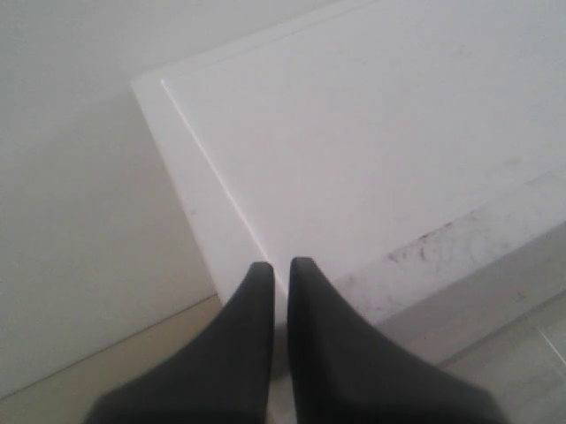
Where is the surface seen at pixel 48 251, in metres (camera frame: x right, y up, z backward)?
(-0.181, -0.046, -0.341)

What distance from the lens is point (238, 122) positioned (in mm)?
237

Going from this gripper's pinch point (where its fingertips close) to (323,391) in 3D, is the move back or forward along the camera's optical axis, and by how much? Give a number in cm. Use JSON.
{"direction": "back", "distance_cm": 6.3}

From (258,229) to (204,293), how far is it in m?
0.284

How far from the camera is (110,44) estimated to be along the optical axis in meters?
0.287

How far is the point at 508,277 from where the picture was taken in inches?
5.59

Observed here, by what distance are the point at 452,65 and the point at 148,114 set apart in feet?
0.572

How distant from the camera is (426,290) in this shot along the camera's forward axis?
0.132 m

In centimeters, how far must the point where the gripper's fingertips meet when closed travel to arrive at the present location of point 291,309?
1.6

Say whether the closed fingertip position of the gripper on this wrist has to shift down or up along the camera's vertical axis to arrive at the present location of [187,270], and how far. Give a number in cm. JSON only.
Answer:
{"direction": "down", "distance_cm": 4.2}

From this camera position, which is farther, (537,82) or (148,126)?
(148,126)

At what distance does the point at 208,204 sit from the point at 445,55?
0.538 ft

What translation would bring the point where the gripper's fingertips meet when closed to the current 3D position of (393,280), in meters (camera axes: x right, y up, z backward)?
(0.034, 0.004, -0.017)

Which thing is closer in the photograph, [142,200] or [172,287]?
[142,200]

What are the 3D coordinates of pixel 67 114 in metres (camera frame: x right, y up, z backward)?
(-0.145, 0.053, -0.297)

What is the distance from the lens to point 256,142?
0.218 metres

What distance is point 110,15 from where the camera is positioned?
0.277 m

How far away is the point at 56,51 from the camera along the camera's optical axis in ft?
0.901

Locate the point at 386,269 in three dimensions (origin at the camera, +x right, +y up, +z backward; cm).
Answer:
(3.4, -2.5, -14.0)

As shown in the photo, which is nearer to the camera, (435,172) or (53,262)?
(435,172)

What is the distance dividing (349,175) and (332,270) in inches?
2.06

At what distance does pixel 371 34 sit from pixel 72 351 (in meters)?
0.370

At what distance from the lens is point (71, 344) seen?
1.296 ft

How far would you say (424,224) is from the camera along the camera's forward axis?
15.4 cm

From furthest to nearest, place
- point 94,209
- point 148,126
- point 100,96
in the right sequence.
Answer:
point 94,209
point 100,96
point 148,126

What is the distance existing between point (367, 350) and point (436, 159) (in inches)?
5.01

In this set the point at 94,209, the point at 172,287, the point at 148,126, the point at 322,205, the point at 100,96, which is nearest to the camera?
the point at 322,205
